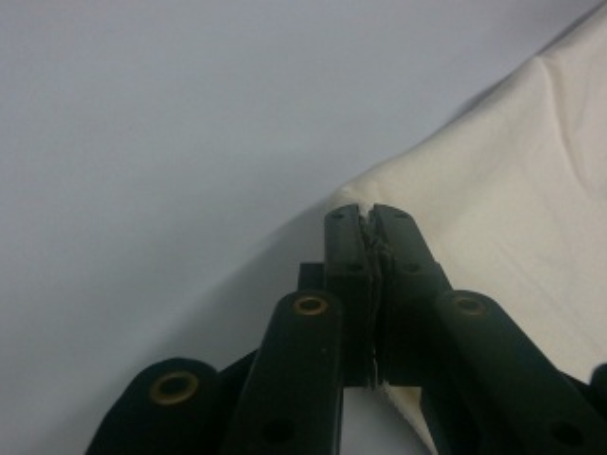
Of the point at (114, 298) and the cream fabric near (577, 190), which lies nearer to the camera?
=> The point at (114, 298)
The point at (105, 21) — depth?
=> 18.4 cm
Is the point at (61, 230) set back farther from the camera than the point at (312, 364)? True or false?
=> True
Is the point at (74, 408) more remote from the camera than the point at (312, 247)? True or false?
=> False
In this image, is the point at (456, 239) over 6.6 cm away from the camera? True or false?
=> True
